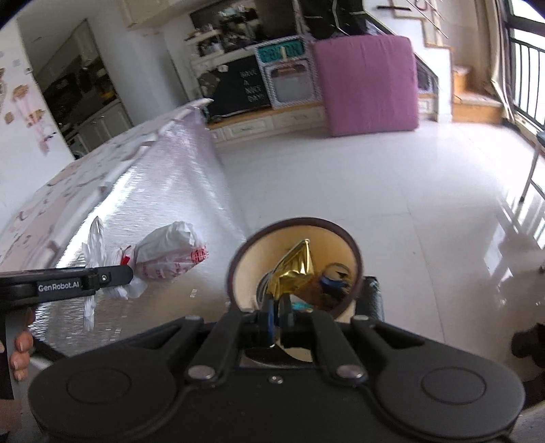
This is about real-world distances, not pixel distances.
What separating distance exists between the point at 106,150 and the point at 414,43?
206.4 cm

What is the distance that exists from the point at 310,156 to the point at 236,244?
1216mm

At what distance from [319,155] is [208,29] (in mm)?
1467

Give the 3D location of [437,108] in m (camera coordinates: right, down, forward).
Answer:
(1.332, -1.079, 1.630)

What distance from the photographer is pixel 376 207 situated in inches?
47.56

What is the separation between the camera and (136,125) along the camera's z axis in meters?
2.112

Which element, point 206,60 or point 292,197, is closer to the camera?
point 292,197

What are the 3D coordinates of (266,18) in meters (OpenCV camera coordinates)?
(-0.110, -1.926, 1.623)

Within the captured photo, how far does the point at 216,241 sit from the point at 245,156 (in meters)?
1.503

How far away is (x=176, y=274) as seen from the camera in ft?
0.742

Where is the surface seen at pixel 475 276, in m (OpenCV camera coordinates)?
(0.793, 0.161, 0.793)

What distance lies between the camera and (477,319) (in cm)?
67.9

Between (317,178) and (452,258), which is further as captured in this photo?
(317,178)

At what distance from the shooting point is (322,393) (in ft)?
0.164

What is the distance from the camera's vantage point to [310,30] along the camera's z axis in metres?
1.379

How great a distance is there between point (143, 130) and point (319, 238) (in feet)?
1.662

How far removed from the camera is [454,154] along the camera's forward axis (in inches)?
53.28

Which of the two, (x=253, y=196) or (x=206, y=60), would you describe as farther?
(x=206, y=60)

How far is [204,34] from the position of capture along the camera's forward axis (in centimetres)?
155.9

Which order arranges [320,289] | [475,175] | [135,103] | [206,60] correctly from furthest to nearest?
[135,103] → [206,60] → [475,175] → [320,289]

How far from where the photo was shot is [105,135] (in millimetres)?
2215

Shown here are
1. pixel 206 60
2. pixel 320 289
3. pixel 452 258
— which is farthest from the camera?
pixel 206 60

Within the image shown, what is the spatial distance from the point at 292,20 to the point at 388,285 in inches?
87.07
